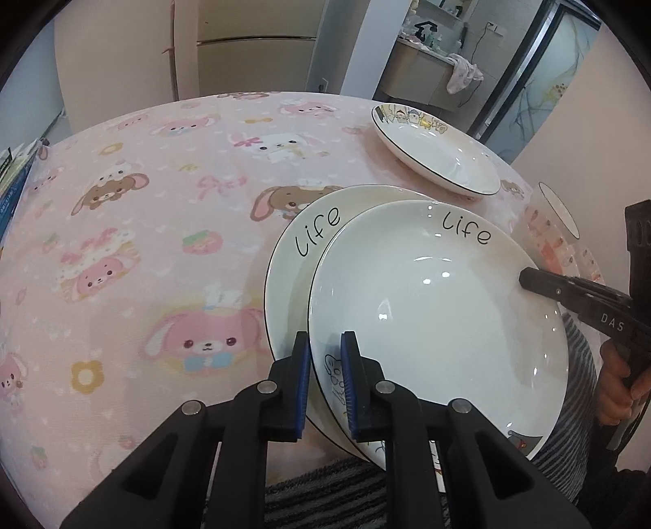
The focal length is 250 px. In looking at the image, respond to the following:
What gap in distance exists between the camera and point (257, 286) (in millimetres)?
160

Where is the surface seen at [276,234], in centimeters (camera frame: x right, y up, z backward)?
(-3.6, 3.0, -18.3)

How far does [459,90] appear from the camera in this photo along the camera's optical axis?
1188 mm

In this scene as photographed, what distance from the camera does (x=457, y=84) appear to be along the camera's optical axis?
45.22 inches

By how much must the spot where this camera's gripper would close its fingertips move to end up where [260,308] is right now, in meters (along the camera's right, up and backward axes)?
(-0.041, 0.014, -0.023)

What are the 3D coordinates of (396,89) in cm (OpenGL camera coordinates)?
(44.7, 116.6, -120.8)

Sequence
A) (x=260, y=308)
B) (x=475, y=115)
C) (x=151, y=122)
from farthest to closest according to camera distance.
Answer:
(x=475, y=115) → (x=151, y=122) → (x=260, y=308)

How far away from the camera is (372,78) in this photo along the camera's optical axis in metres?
1.09

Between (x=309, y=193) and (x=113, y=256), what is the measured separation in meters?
0.17

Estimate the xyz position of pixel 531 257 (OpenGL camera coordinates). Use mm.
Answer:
(194, 16, -176)

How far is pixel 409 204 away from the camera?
17.7 centimetres

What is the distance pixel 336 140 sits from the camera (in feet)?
0.87

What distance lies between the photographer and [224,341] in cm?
13.9

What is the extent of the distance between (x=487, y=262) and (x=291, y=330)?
0.17 m

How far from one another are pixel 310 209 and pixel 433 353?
0.428ft

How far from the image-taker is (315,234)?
16.5 centimetres

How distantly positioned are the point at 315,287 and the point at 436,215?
12.0 cm

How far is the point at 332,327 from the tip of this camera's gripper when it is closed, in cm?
0.8

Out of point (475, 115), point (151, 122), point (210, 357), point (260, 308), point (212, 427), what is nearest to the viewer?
point (212, 427)

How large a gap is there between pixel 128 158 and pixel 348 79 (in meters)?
1.33

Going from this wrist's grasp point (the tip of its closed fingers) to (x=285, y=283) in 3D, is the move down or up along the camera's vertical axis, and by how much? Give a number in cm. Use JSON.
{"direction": "up", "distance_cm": 3.0}

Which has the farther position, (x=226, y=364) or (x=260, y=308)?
(x=260, y=308)

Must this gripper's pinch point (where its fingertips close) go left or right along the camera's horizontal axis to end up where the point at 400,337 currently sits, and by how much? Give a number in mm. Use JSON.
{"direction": "right", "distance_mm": 50}

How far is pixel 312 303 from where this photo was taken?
12.8 centimetres

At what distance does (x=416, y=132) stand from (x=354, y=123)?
0.356 feet

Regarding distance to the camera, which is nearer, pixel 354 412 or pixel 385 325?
pixel 354 412
